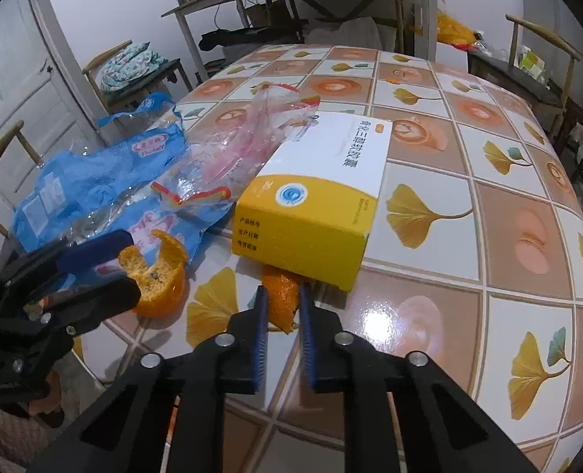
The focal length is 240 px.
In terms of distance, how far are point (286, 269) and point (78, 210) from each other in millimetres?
201

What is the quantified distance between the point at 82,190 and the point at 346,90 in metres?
0.317

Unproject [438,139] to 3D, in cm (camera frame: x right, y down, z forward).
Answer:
(14.2, -9.3, 19.1)

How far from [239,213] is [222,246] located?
4.1cm

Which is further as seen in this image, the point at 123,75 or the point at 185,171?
the point at 123,75

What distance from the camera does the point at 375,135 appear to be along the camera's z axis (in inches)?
5.93

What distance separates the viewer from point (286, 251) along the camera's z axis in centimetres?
12.2

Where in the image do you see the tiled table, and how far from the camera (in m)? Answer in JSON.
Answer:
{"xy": [483, 250], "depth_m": 0.124}

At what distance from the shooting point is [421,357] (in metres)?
0.067

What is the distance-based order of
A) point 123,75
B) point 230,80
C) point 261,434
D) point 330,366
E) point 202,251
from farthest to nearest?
point 123,75 > point 230,80 > point 202,251 > point 261,434 > point 330,366

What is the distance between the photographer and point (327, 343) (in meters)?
0.082

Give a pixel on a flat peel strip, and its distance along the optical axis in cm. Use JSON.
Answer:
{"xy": [283, 295], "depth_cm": 12.5}

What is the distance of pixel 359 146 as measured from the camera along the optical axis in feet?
0.475

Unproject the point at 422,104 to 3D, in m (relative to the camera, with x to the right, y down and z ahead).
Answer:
(0.158, -0.157, 0.231)

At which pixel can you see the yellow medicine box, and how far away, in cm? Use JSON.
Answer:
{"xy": [308, 206], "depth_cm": 12.1}

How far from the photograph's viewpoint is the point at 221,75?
376mm

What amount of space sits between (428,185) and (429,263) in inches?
2.62

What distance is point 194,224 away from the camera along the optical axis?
16.4cm

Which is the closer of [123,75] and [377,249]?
[377,249]

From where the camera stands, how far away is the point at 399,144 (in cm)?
19.2
